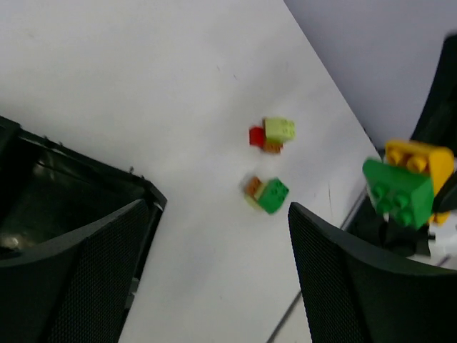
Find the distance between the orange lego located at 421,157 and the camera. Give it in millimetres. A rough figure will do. 171 mm.
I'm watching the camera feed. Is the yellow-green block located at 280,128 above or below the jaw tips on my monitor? Above.
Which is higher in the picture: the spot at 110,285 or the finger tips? The finger tips.
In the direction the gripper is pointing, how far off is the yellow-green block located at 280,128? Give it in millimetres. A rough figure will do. 267 mm.
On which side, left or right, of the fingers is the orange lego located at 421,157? Right.
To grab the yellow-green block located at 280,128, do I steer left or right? Right.
